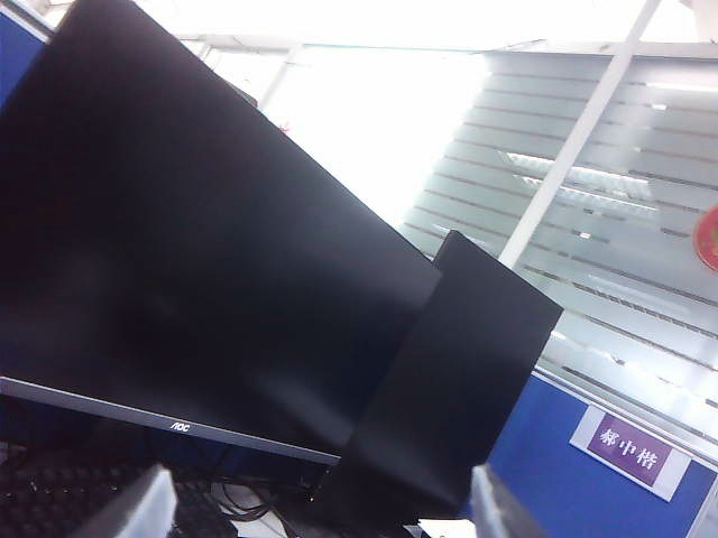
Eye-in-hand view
Q1. Tell me the distance from the camera to pixel (222, 491). (in meters)
A1. 0.81

Q2. Under 3 m from the camera, pixel (424, 160)? Return a boolean.
A2. True

Q3. How far from pixel (427, 160) is pixel (484, 43)? (in meters)
A3. 0.48

Q4. Along the viewing direction, how far away is pixel (642, 165)? (in meters)
A4. 1.19

Q5. Tell me the distance from the camera to pixel (484, 43). (in meters)
A5. 1.75

